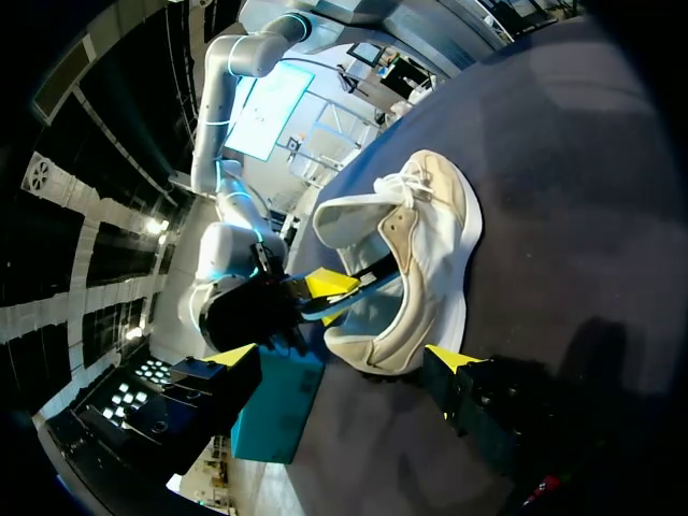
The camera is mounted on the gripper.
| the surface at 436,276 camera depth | 18 cm. |
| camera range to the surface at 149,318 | 529 cm. |
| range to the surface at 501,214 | 19 cm. |
